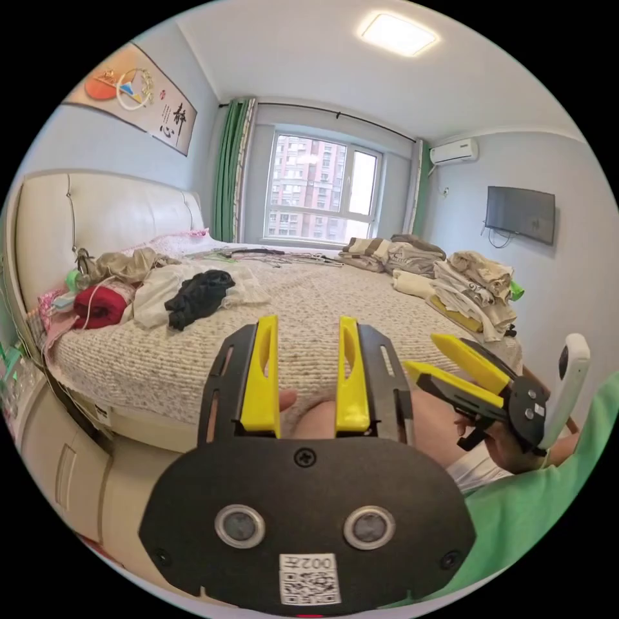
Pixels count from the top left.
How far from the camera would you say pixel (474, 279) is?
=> about 22.3 inches
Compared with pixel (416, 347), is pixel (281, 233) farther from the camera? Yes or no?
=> yes
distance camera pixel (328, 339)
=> about 17.4 inches
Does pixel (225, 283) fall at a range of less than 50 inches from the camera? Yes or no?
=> yes
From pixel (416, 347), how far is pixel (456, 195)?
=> about 121.5 inches
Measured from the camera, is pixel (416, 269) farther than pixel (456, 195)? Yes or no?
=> no
